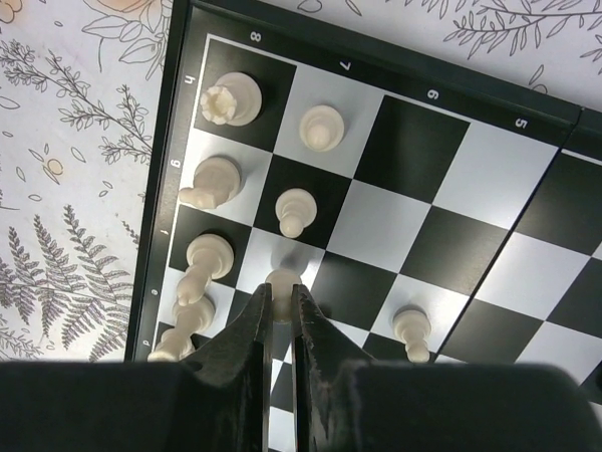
Distance of the board at (401, 153) from the lens, in cm? Answer in a sentence.
Answer:
The range from the camera to the board at (401, 153) is 14.2 cm.
Before grasping the board at (401, 153), does the gripper need to go left?
Answer:
no
